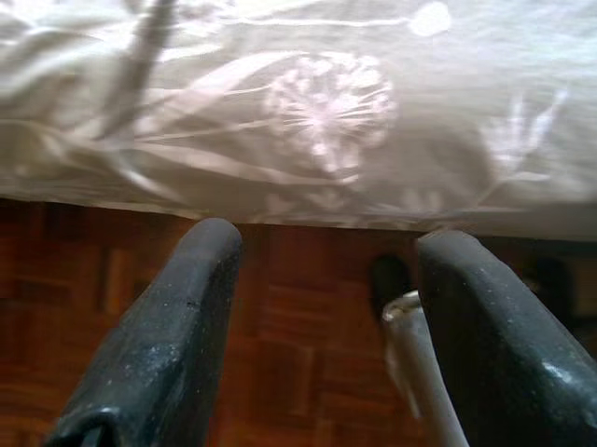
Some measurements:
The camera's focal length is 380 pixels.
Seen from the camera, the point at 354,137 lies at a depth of 10.3 in.
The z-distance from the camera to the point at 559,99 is 9.3 in.
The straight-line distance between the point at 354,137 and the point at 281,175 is 2.4 in.
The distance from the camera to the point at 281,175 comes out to 11.1 in.
